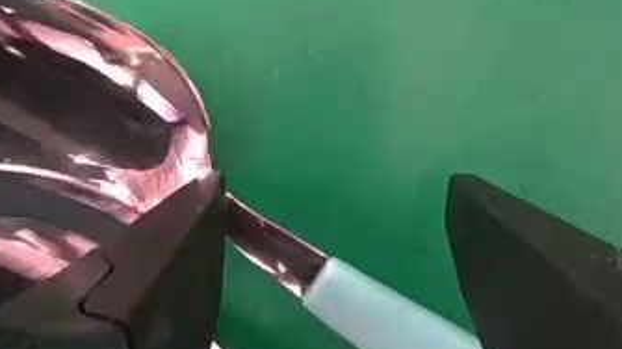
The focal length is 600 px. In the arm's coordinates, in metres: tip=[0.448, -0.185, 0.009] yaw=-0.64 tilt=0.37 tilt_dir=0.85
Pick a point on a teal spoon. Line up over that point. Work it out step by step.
Teal spoon: pixel (381, 323)
Going straight down, the gripper lands at: (334, 191)
Offset right in the image ≈ 0.008 m
Offset up in the image ≈ -0.024 m
Image right, in the arm's axes = (cos(yaw), sin(yaw)) = (cos(-0.64), sin(-0.64)) = (0.802, -0.597)
Image up, in the arm's axes = (-sin(yaw), cos(yaw)) = (0.597, 0.802)
Move = offset right * image right + offset up * image up = 0.008 * (0.802, -0.597) + (-0.024) * (0.597, 0.802) = (-0.008, -0.024) m
Target = tip + move = (0.448, -0.185) + (-0.008, -0.024) = (0.440, -0.209) m
Length of the move = sqrt((-0.008)^2 + (-0.024)^2) = 0.025 m
Lined up to begin with (within 0.02 m)? 0.025 >= 0.02, so no
